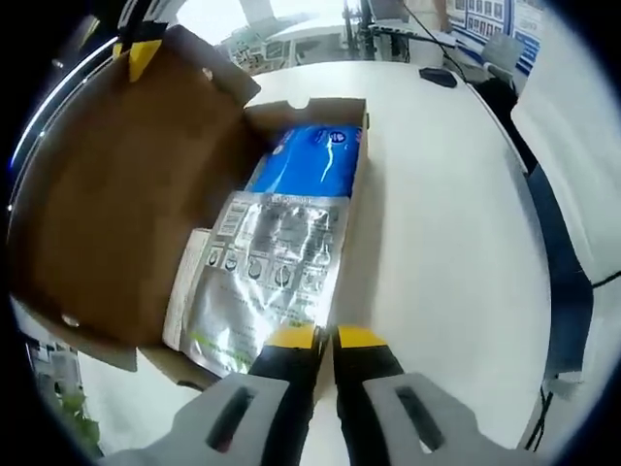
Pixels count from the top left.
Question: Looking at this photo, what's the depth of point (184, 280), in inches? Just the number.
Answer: 5.8

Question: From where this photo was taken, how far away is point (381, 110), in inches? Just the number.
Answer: 11.8

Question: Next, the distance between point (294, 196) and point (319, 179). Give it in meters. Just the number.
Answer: 0.027

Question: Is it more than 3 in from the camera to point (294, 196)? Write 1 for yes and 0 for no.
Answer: 1

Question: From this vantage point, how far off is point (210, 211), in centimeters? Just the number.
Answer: 19.1

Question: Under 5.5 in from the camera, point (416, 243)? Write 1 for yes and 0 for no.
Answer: 0

